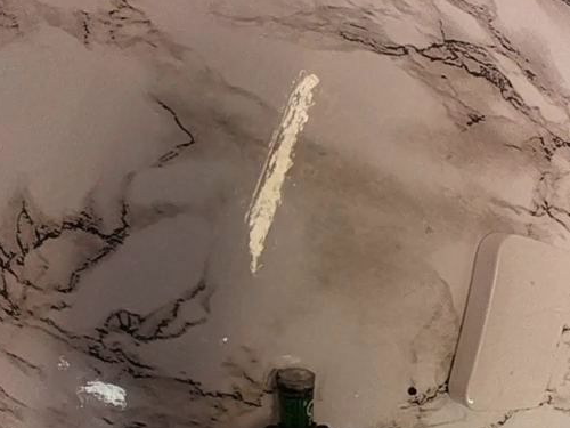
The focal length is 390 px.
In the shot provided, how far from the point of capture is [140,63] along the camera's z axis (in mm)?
91

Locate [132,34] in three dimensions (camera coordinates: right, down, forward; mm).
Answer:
(-41, -48, 90)

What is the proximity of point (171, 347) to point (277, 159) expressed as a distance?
5.4 cm

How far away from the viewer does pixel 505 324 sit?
96mm

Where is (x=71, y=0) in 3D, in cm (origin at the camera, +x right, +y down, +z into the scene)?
(-6.1, -6.2, 8.8)

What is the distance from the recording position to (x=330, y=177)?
0.322 feet

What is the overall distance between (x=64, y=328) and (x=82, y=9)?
0.283 feet

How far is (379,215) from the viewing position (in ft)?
0.328

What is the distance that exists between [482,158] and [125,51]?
0.107 meters

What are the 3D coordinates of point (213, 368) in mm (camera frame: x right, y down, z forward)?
(-18, 39, 91)

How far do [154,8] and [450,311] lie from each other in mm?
120

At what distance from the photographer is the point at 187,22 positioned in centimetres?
9.3

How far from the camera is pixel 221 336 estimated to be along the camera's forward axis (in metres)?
0.092

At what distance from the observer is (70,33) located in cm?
8.7

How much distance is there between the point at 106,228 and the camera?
8.8 cm

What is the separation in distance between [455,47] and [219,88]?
7.5 centimetres

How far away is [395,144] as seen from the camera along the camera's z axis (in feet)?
0.334
